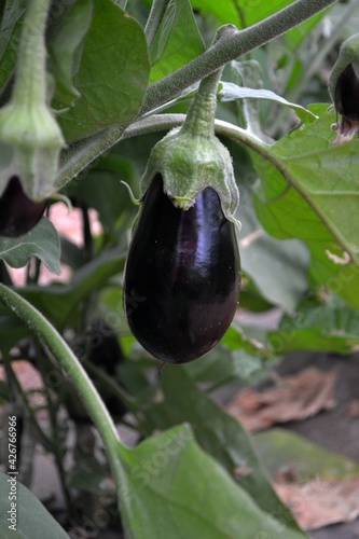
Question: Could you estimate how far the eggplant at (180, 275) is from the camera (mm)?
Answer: 793

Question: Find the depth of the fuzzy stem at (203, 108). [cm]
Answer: 80.5

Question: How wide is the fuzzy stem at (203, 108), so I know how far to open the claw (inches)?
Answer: 0.6

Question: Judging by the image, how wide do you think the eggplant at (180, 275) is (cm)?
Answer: 7.2

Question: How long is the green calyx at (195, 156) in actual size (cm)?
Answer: 8.1

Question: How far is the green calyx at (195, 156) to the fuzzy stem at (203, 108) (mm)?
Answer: 32

